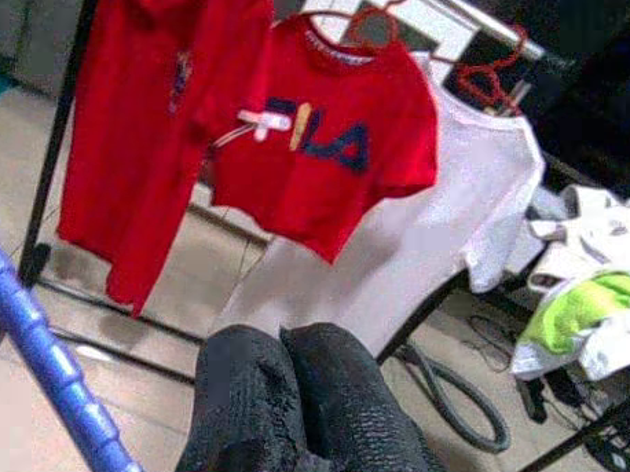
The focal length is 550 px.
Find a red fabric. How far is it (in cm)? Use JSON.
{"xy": [359, 143], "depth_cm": 89.4}
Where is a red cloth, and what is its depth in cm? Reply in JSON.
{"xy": [176, 54], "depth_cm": 87.6}
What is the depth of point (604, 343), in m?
0.636
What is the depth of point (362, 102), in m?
0.879
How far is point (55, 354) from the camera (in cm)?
12.2
